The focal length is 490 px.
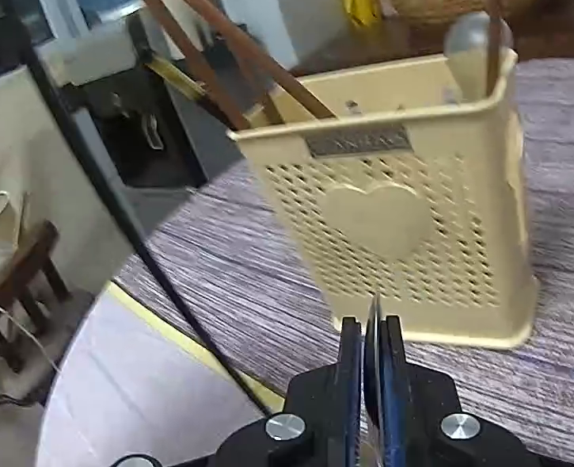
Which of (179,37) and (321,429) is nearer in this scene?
(321,429)

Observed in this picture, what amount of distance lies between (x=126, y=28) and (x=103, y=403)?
778 millimetres

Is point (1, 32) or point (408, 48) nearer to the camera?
point (1, 32)

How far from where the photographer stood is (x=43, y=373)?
0.648m

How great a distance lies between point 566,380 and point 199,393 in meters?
0.240

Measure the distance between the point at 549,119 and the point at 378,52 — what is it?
1.652 feet

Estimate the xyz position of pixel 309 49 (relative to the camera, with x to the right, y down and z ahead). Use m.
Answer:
(0.043, -0.428, 1.085)

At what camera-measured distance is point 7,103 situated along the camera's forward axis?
101.8 centimetres

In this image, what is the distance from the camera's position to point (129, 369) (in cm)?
38.3

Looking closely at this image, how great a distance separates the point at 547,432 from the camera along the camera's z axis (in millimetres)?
205

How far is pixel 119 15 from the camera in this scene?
93.5cm

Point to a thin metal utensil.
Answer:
[374, 369]

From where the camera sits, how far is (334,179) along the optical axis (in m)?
0.239

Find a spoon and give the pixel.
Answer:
(475, 41)

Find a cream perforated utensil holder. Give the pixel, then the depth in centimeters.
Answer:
[408,220], 23.2 centimeters

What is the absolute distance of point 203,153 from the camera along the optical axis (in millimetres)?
1087

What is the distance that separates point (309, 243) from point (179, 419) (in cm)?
15.7

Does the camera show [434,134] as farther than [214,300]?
No

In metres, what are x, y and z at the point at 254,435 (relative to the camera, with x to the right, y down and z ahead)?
(-0.007, 0.035, 0.080)

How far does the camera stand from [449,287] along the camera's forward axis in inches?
9.91
